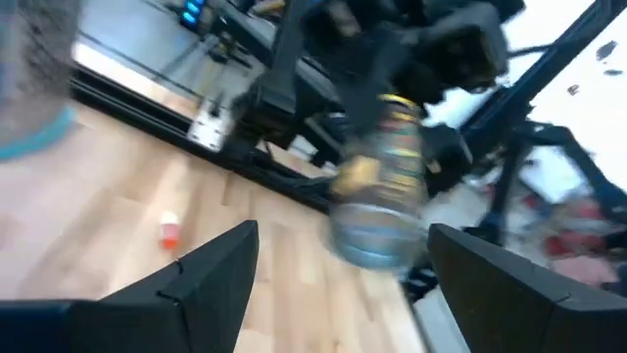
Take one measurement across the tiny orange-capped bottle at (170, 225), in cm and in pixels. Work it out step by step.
Actual size: about 4.5 cm
Opposite edges: (170, 212), (170, 249)
Size in the image = 249 - 212 = 37 px
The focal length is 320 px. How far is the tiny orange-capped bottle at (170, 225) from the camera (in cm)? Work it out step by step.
Distance = focal length * actual size / size in the image = 320 * 4.5 / 37 = 38.9 cm
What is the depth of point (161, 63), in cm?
254.4
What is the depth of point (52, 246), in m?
0.288
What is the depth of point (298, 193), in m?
0.597
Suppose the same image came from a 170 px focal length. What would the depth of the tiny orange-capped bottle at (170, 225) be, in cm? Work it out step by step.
Distance = focal length * actual size / size in the image = 170 * 4.5 / 37 = 20.7 cm
